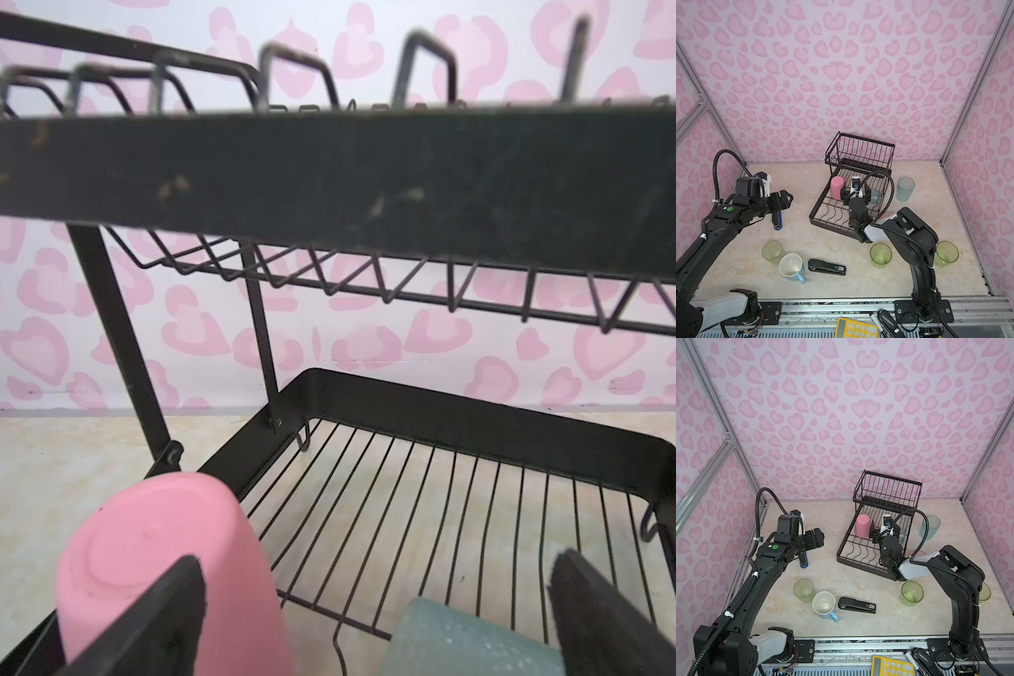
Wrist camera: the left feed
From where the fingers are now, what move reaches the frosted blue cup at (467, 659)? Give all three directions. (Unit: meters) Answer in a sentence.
For the tool tip to get to the frosted blue cup at (467, 659), move it 0.033 m right, 0.060 m down and 0.014 m forward.

